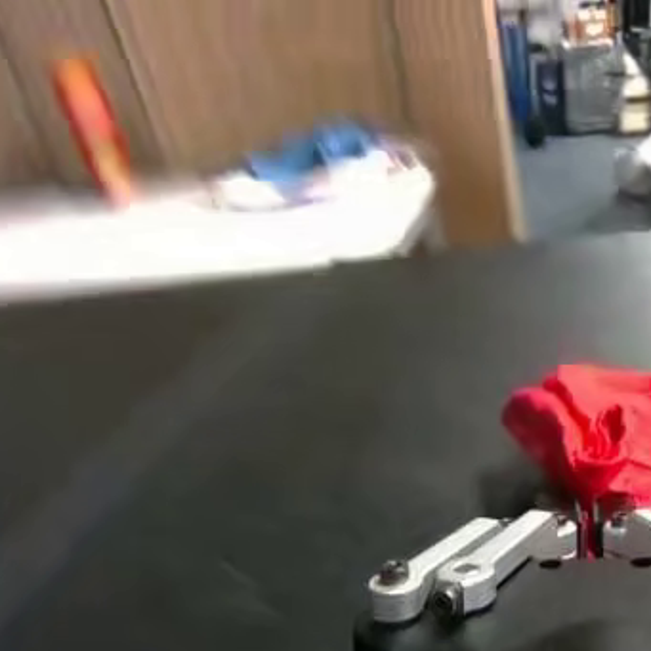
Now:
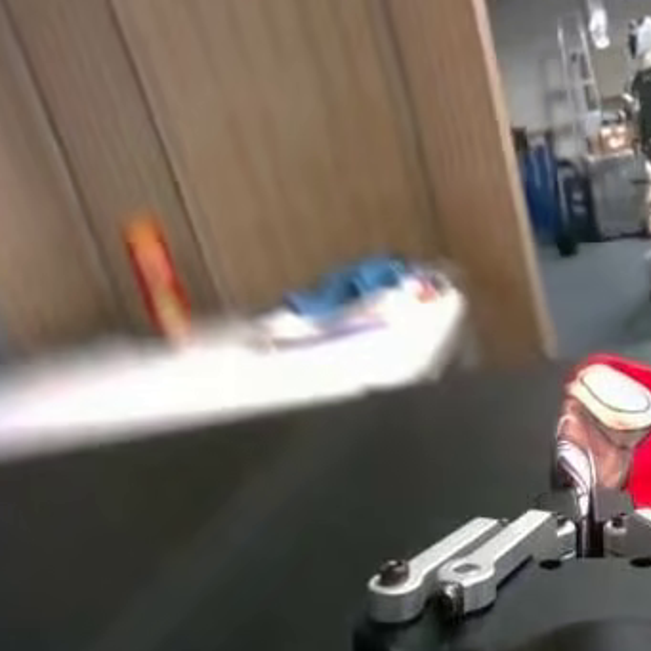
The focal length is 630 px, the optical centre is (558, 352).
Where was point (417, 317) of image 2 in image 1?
[384, 192]
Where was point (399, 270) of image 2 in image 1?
[367, 141]
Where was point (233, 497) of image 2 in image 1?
[198, 357]
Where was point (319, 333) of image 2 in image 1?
[279, 200]
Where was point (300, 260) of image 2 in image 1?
[255, 124]
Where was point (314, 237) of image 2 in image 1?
[270, 100]
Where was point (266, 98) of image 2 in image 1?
out of view
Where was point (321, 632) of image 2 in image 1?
[299, 484]
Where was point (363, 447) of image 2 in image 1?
[332, 317]
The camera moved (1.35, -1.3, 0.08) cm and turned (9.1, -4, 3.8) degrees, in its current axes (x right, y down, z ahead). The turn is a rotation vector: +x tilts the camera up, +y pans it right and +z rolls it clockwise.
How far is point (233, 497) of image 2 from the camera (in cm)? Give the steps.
Match in image 1: (198, 357)
Lens distortion: small
Without the rotation = (198, 357) rotated by (-9.1, 4, -3.8) degrees = (253, 478)
Disparity in x = 253 − 233 = 20 px
Pixels from centre = 253 − 558 = -305 px
Depth = (focal length × move right − pixels from centre × move ahead) / disparity = (630 × 1.35 − (-305) × 0.08) / 20 = (850.5 − (-24.4)) / 20 = 874.9 / 20 = 43.7 cm
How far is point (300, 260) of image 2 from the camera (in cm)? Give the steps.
Match in image 1: (255, 124)
Lens distortion: small
Without the rotation = (255, 124) rotated by (-9.1, 4, -3.8) degrees = (308, 254)
Disparity in x = 308 − 300 = 8 px, too small to triangulate
Depth by eye ≈ 136.3 cm
